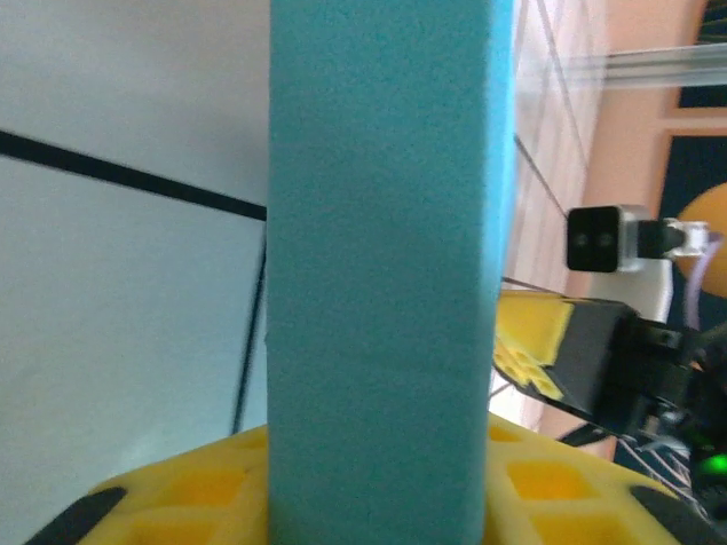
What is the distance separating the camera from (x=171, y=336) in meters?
0.101

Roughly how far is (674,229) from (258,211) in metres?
0.262

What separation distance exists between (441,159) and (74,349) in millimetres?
75

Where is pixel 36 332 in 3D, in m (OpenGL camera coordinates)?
(-0.056, -0.010, -0.077)

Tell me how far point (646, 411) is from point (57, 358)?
260mm

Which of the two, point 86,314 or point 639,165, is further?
point 639,165

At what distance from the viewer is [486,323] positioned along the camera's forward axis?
5.2 centimetres

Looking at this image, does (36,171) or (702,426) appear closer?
(36,171)

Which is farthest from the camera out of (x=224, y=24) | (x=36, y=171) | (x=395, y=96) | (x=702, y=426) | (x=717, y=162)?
(x=717, y=162)

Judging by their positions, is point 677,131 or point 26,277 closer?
point 26,277

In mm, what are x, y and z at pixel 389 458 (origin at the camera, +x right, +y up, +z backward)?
(3, -23, -55)

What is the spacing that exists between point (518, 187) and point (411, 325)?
32.6 centimetres

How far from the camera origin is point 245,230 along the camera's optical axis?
0.379ft

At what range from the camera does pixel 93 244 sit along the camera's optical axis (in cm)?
8.3

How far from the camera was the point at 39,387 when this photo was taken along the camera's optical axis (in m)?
0.079

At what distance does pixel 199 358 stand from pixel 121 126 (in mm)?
55

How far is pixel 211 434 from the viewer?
0.381ft

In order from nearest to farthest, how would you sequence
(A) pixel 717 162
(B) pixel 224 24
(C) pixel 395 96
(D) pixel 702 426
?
(C) pixel 395 96 → (B) pixel 224 24 → (D) pixel 702 426 → (A) pixel 717 162

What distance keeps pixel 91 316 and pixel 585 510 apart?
8.8 cm

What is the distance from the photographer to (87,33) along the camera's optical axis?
7.7cm

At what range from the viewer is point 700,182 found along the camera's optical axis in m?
0.685

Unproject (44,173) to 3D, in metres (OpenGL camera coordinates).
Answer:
(-0.053, 0.016, -0.074)

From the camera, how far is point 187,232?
0.100 m
